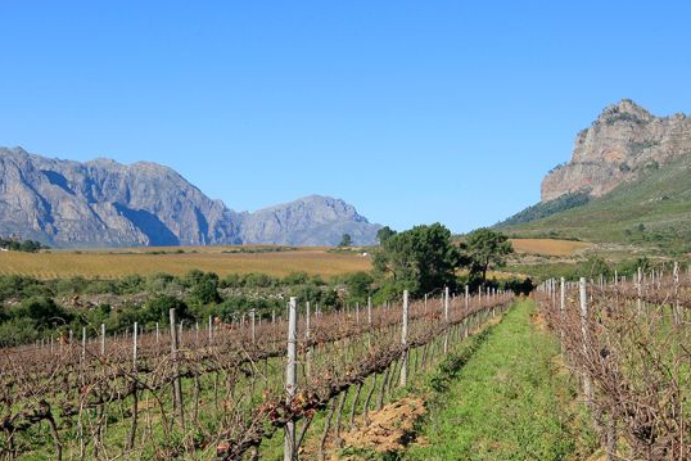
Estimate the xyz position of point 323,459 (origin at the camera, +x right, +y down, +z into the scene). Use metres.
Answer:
(-0.35, 3.48, 10.67)

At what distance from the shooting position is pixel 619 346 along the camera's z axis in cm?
690

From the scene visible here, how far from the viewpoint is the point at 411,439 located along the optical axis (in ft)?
38.1

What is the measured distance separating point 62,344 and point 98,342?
26.6 ft

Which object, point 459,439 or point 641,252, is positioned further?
point 641,252

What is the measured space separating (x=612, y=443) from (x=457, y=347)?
60.9 feet

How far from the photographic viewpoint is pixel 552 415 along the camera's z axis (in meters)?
12.1

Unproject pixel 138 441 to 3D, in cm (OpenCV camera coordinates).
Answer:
(-358, 364, 1186)

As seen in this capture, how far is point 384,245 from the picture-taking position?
6358 cm

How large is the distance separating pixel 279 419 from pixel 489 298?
39270 mm

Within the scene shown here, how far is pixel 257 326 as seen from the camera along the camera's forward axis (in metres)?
26.7

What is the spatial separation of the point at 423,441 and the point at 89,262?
68542 millimetres

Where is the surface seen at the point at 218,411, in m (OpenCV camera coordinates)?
(-2.61, 3.73, 14.31)

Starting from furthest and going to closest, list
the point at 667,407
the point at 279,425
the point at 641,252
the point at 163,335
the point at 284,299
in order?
1. the point at 641,252
2. the point at 284,299
3. the point at 163,335
4. the point at 279,425
5. the point at 667,407

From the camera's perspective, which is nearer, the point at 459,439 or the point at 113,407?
the point at 459,439

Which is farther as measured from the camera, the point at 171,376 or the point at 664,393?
the point at 171,376

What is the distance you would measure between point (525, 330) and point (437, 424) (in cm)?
1918

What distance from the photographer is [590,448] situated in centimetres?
1030

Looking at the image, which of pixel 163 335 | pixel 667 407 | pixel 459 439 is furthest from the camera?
pixel 163 335

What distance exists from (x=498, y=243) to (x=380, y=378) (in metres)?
58.1

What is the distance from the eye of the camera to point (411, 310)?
3153cm

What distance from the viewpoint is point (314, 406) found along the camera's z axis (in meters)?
9.57

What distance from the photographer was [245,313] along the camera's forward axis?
113 ft
